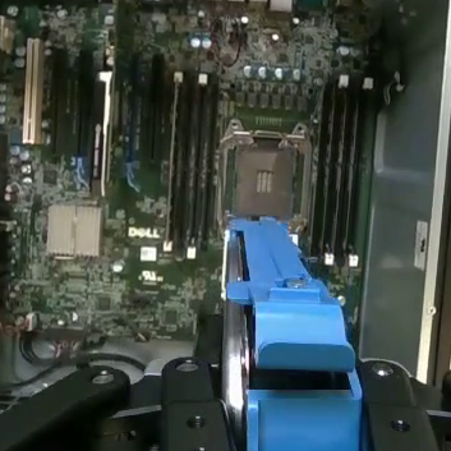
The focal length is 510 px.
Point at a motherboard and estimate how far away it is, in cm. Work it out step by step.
Position in the image: (156, 124)
Opposite edges: (181, 8), (186, 338)
Size in pixels = √((186 − 181)² + (338 − 8)²) = 330 px
True size ≈ 28.6 cm
Distance from the camera = focal length × true size ÷ size in pixels = 510 × 28.6 ÷ 330 = 44.2 cm
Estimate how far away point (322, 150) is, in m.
0.44
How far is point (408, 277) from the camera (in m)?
0.34
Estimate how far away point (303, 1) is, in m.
0.42
